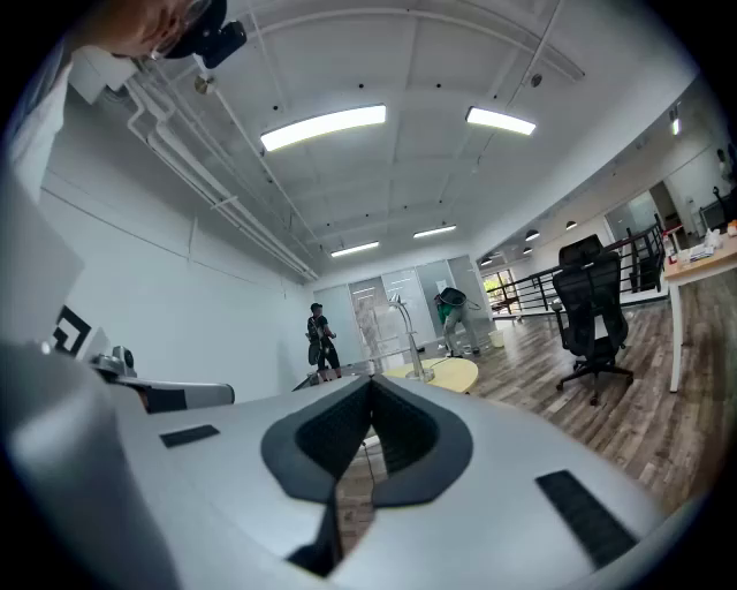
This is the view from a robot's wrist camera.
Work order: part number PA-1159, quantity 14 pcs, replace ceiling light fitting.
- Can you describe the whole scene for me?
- This is a wide fisheye view of a bright indoor room with white walls, a wood-look floor and long ceiling lights. Two people are toward the back near glass panels, and part of another person's head shows at the upper left. An office chair and a table stand on the right, with a gripper in the foreground.
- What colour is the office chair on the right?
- The office chair is black.
- From where this photo was taken, how far away is the round yellow tabletop @ (453, 373) (m)? Format: JSON
- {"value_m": 0.78}
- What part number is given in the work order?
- PA-1159
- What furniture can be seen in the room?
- An office chair, a round table, a table with a light wood top
